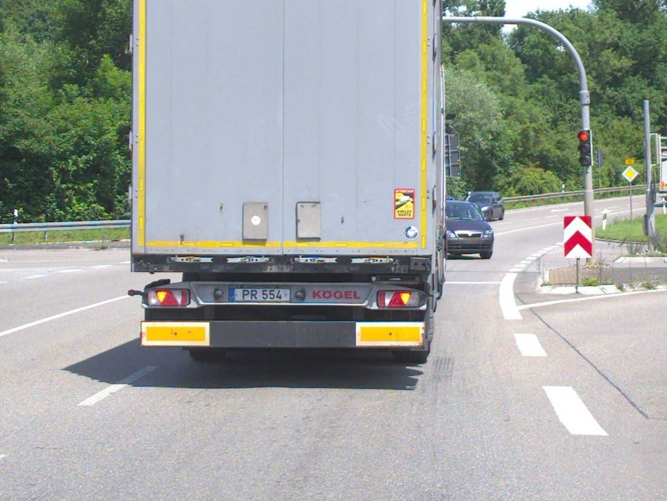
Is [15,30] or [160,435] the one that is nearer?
[160,435]

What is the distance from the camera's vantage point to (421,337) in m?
14.1

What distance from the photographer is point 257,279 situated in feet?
54.9

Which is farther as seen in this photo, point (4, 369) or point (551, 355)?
point (551, 355)

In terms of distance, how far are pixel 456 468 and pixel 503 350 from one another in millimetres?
7991

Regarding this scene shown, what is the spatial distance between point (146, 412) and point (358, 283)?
4.91 m

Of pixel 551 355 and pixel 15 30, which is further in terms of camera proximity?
pixel 15 30

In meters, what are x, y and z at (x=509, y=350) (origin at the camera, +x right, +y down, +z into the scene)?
(1.91, 1.07, 18.51)

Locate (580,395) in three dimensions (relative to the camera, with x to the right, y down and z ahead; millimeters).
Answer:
(2068, 1202, 14258)

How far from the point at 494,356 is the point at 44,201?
5467cm

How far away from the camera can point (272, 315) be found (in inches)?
591

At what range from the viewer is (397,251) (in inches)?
551

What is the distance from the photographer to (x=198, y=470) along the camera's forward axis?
10.1m

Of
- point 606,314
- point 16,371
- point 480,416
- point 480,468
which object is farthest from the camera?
point 606,314

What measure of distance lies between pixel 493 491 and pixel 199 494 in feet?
5.27

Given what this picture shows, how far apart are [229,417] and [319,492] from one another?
131 inches

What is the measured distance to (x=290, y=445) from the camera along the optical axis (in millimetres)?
11184

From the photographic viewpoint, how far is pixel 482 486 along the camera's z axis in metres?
9.74

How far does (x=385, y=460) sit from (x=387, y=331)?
354cm

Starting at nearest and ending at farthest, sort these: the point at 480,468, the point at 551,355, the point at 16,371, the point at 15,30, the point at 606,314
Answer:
the point at 480,468
the point at 16,371
the point at 551,355
the point at 606,314
the point at 15,30

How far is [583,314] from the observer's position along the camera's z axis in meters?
24.8

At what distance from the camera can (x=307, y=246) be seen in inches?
554

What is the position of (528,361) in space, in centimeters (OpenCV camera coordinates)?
(197, 112, 1729)
